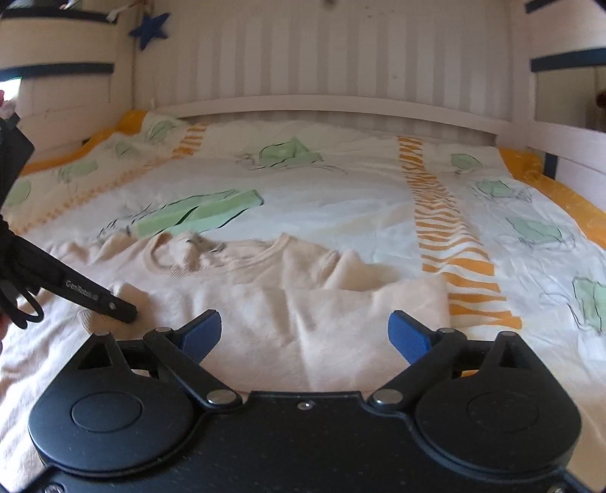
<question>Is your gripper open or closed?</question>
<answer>It is open.</answer>
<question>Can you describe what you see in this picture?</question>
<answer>A beige sweater lies on a bed with a white, green and orange patterned cover, with black grippers in front of it and at the left.</answer>
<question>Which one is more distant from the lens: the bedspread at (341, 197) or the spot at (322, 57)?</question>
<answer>the spot at (322, 57)</answer>
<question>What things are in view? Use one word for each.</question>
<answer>Sweater, bedspread, bed, star, grippers</answer>
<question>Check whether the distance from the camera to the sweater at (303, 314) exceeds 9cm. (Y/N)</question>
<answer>Y</answer>
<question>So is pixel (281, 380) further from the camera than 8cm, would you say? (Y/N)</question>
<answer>Y</answer>
